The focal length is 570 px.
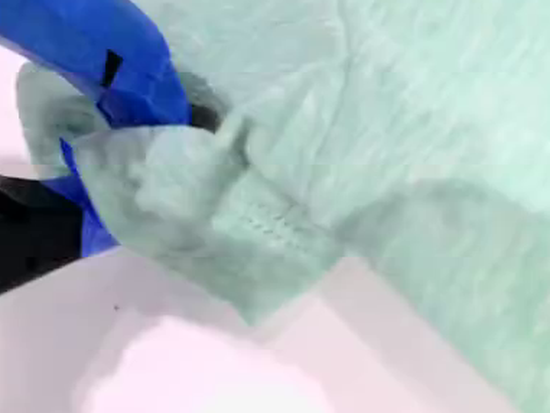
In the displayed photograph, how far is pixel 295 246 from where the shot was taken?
82 millimetres

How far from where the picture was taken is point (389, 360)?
2.80 inches

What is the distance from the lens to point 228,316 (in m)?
0.083

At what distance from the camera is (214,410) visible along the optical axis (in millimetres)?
83

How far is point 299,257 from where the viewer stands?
82 millimetres
